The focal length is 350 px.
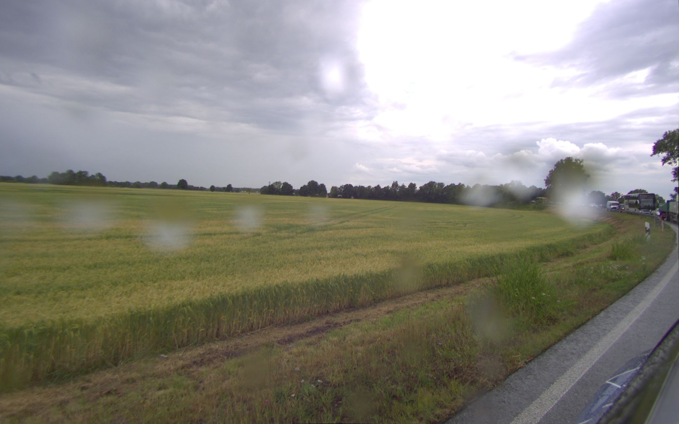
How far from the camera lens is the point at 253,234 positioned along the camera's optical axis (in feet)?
62.8

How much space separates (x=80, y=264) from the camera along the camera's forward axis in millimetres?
9119

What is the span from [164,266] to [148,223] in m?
15.3

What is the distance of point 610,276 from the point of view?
25.3 ft

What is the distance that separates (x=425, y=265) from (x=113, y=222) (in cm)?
2061

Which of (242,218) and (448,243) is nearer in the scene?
(448,243)

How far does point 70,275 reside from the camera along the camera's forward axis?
784 centimetres

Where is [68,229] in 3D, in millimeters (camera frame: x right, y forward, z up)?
(-13144, 17330, -1023)

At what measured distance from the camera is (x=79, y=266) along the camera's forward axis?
8.80 m

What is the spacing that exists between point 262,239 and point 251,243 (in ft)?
6.12

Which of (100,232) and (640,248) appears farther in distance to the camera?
(100,232)

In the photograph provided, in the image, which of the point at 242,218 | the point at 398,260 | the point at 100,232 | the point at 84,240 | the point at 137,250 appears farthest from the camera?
the point at 242,218

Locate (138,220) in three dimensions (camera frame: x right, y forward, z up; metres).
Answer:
(-13.81, 24.63, -0.85)

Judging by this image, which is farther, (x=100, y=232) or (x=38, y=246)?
(x=100, y=232)

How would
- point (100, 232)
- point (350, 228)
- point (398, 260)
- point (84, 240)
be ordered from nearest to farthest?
1. point (398, 260)
2. point (84, 240)
3. point (100, 232)
4. point (350, 228)

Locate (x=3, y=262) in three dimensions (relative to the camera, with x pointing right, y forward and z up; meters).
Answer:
(-8.39, 8.88, -1.33)

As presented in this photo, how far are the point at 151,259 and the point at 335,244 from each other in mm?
7049

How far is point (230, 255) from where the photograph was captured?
11441mm

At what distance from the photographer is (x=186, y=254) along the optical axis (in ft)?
36.6

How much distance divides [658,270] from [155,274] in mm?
12209

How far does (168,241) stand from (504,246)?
14545mm

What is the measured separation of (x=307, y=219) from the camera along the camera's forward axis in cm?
3240

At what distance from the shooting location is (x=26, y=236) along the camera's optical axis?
13.9 m
